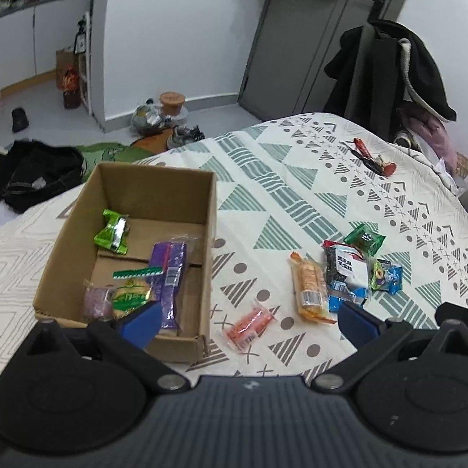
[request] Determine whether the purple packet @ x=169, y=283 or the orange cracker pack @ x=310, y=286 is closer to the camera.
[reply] the purple packet
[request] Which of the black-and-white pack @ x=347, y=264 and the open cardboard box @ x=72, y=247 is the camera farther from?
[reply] the black-and-white pack
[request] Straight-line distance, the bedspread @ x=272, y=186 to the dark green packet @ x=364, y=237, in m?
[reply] about 0.183 m
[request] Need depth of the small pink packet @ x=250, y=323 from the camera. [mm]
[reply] about 302 mm
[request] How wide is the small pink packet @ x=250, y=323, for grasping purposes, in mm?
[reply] about 29 mm
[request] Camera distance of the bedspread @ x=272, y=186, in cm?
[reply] about 47.0 cm
